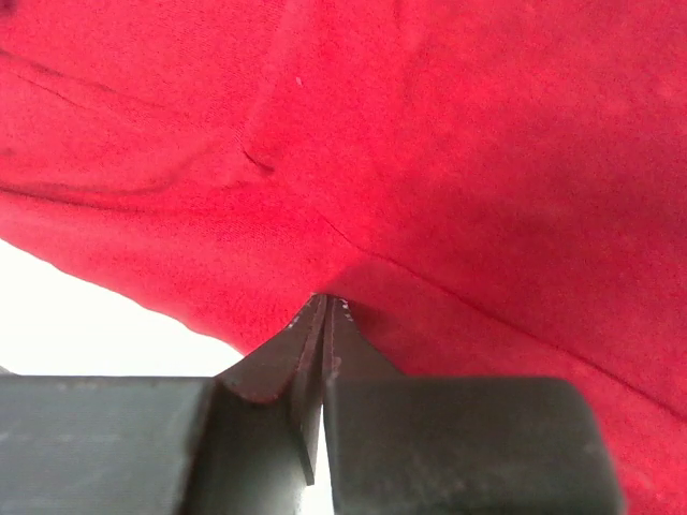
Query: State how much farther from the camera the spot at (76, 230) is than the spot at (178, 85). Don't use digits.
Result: Four centimetres.
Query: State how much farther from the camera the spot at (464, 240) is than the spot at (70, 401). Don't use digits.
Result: Eight centimetres.
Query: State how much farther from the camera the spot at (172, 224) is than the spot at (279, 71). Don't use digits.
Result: Four centimetres.
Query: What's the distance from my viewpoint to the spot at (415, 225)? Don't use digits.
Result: Twelve centimetres.
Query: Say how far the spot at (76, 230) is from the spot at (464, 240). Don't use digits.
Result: Sixteen centimetres.
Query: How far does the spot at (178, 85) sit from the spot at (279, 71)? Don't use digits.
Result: Four centimetres.
